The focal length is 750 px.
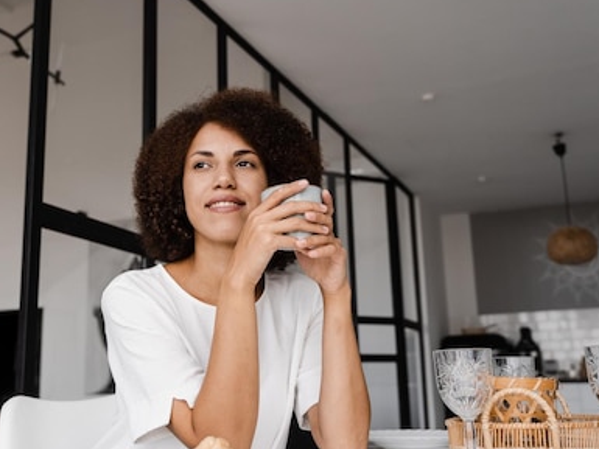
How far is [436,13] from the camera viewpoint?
12.3 ft

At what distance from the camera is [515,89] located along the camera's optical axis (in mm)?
4743

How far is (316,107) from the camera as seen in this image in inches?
192

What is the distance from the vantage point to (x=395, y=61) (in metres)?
4.30

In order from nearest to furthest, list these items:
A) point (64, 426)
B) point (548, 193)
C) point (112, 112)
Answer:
1. point (64, 426)
2. point (112, 112)
3. point (548, 193)

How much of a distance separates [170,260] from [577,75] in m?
3.76

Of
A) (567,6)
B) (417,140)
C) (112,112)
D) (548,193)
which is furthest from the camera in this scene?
(548,193)

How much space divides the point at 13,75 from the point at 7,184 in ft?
3.01

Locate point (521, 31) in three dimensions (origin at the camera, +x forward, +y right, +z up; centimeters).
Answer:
(401, 115, 101)

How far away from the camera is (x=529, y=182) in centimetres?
690

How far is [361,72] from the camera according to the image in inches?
174

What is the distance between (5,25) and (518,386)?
18.8ft

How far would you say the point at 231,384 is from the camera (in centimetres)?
104

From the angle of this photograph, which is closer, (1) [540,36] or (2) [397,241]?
(1) [540,36]

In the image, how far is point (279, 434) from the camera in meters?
1.28

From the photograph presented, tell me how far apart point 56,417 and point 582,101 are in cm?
451

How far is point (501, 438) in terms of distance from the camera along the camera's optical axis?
3.65 ft

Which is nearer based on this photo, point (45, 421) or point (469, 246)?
point (45, 421)

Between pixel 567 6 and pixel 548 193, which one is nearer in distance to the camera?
pixel 567 6

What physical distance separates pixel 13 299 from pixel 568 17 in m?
4.62

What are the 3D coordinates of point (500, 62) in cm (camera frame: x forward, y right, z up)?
(436, 114, 92)

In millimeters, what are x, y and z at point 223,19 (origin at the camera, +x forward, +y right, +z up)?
(3688, -378, 1018)

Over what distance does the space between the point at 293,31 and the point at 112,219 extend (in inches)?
65.3
